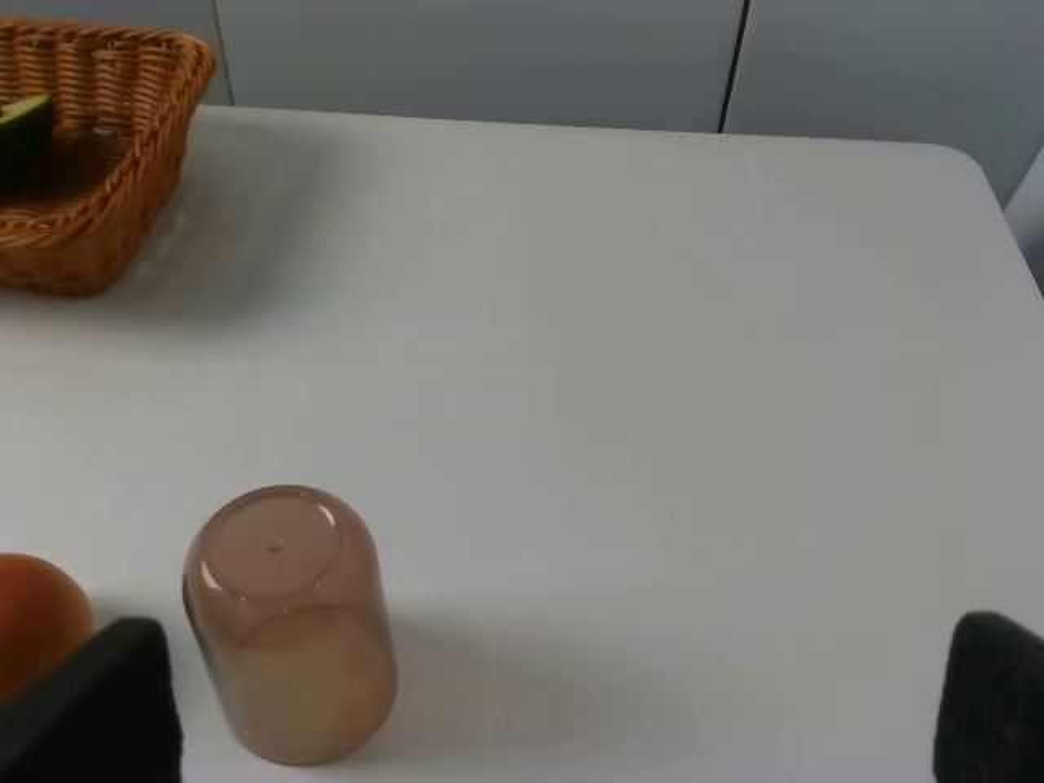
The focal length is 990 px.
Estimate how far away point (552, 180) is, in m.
0.633
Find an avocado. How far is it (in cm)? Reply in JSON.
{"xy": [22, 131], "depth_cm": 55.6}
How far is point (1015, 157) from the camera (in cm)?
74.8
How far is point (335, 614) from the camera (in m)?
0.313
